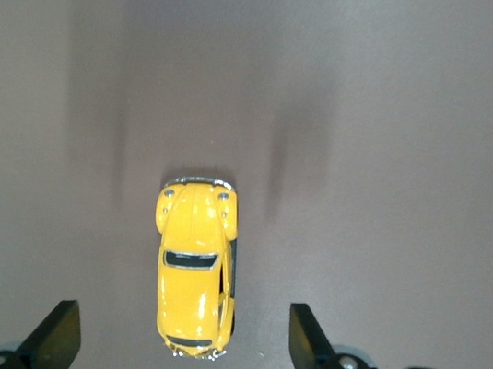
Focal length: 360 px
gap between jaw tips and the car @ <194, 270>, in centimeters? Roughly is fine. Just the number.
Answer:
3
